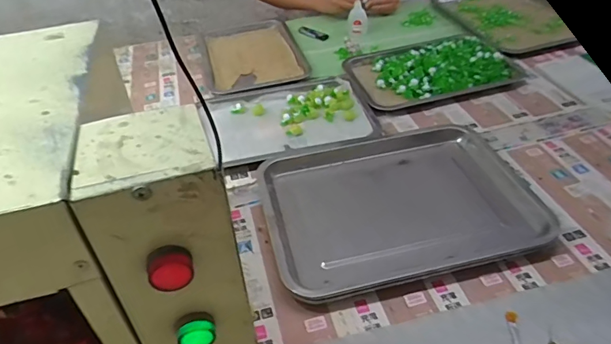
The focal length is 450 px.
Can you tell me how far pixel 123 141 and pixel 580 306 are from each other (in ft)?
1.587

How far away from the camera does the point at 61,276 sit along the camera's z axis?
27.7 cm

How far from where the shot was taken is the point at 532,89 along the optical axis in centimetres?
75.3

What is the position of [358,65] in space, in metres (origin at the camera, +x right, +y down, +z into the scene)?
(0.112, -0.222, 0.938)

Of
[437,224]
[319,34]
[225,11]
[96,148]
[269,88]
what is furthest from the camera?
[225,11]

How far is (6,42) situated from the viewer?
428 mm

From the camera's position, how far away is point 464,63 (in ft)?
2.793

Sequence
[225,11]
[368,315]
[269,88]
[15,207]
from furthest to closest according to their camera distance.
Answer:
[225,11], [269,88], [368,315], [15,207]

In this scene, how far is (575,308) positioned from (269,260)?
13.65 inches

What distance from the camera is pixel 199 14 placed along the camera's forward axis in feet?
6.682

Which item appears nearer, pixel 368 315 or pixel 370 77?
pixel 368 315

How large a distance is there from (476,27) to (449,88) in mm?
293

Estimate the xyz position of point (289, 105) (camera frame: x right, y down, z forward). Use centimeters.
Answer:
(-3.0, -11.9, 80.8)

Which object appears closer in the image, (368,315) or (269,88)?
(368,315)

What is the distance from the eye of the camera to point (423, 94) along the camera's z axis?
2.659ft

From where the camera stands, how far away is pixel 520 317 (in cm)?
47.8

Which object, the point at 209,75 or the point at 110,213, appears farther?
the point at 209,75

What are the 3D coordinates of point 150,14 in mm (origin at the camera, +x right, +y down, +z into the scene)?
(-670, -680, 1939)

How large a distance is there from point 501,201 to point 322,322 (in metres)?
0.297

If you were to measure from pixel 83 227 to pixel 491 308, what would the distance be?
0.422 meters

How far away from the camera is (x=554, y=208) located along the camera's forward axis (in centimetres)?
58.0

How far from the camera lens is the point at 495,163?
0.650m

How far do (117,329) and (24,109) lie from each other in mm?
171
